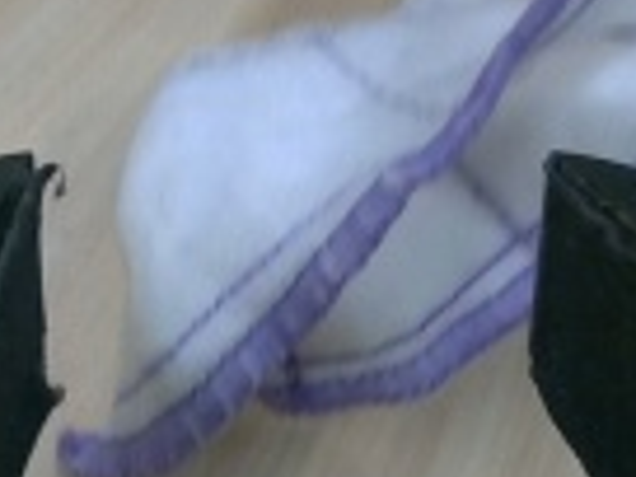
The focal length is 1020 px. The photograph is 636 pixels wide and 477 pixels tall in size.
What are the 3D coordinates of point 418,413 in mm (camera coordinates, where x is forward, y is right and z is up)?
(179, 16, -29)

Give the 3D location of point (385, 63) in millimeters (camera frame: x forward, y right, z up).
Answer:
(155, 10, 27)

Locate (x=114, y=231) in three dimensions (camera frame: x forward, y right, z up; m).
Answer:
(0.181, -0.037, 0.001)

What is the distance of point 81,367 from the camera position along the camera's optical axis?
0.544ft

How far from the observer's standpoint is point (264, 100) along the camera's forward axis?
14.6 centimetres

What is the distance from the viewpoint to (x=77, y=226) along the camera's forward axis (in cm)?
17.9

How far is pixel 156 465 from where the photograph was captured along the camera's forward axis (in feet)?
0.494

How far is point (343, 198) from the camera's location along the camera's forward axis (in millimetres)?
140

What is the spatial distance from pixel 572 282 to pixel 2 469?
0.053m

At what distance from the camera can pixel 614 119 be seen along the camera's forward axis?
16.1 centimetres

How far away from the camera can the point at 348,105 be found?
149mm

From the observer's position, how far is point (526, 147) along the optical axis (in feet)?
0.526

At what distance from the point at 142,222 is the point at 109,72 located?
0.239ft

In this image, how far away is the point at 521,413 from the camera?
0.185 m
